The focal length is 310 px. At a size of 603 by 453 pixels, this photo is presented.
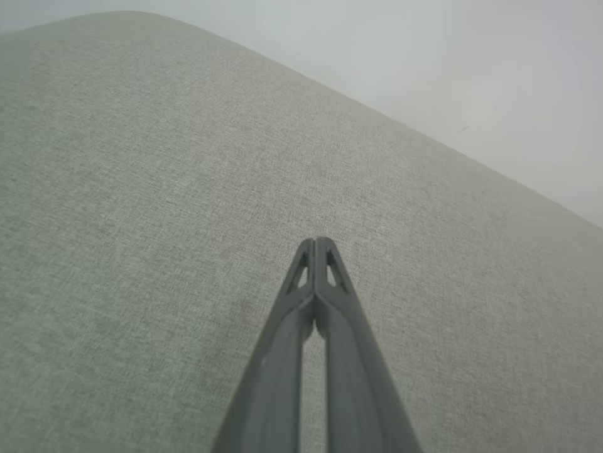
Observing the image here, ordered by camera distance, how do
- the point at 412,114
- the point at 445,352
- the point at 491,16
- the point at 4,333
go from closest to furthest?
the point at 4,333 → the point at 445,352 → the point at 491,16 → the point at 412,114

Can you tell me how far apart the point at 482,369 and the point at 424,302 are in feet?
0.18

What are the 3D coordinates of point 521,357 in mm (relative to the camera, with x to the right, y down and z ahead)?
(154, 91, 200)

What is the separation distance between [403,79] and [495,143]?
0.24 metres

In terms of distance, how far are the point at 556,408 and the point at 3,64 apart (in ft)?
1.53

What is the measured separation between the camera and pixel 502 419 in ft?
0.56

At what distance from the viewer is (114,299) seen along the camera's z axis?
0.475 ft

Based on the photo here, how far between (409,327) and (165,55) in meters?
0.34

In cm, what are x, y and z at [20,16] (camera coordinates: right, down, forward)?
(-54.6, -40.8, 58.2)

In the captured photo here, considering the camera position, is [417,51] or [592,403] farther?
[417,51]

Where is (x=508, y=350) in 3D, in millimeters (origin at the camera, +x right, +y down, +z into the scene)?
(145, 86, 200)

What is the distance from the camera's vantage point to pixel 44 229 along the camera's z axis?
15.4 cm

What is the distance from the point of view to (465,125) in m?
0.61

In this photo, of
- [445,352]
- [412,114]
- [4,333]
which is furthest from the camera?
[412,114]

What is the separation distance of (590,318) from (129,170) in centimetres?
39.1

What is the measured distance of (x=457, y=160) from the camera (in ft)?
1.29

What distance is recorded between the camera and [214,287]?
0.16m

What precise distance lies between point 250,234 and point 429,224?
15.4 cm

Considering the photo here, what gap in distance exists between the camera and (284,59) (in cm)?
59.0

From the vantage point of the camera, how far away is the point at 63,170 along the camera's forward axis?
0.583 feet

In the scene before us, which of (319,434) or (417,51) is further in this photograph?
(417,51)

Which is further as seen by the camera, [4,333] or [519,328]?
[519,328]

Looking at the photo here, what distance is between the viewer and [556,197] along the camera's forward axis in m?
0.66
